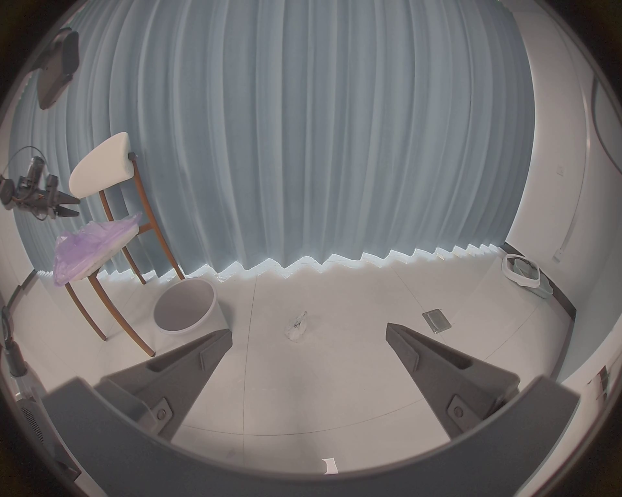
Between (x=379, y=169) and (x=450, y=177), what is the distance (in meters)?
0.45

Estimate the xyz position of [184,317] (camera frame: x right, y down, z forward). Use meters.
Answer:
(-0.475, 0.263, 0.515)

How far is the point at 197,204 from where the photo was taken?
0.64m

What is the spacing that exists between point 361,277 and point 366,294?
0.368 ft

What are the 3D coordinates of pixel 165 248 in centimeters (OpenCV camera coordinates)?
(-61.5, 0.1, 57.7)

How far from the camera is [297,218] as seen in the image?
31.89 inches

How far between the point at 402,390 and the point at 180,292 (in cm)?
82.5

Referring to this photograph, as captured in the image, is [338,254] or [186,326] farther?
[338,254]

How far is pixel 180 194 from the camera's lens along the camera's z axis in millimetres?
649

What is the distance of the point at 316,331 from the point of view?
0.60m

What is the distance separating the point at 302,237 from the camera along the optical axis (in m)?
0.89

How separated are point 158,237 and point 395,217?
110.6cm

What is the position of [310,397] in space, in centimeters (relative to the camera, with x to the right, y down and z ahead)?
(0.1, 45.3, 40.3)

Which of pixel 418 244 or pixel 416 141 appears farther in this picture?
pixel 418 244

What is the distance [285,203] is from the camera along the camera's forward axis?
0.71 metres

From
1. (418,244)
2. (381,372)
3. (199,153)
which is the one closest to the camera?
(381,372)

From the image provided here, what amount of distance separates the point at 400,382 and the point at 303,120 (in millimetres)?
1006

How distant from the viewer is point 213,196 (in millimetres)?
689

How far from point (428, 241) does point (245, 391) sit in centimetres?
118.6

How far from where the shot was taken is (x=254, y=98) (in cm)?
50.0

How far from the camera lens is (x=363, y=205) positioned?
768 millimetres

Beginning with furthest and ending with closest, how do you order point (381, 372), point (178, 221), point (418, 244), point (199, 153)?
point (418, 244) → point (178, 221) → point (199, 153) → point (381, 372)
